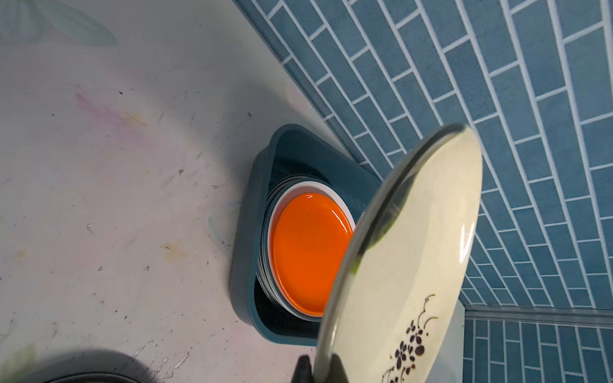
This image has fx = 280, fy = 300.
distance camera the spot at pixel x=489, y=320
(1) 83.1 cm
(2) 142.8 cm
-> 1
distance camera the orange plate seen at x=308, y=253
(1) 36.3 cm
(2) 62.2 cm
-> 1
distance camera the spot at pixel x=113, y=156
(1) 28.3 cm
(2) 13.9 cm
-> 1
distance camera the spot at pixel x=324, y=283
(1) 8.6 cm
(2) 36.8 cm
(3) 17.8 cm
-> 2
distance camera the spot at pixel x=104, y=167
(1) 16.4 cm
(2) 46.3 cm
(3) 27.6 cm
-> 3
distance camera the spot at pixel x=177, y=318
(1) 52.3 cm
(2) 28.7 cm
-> 2
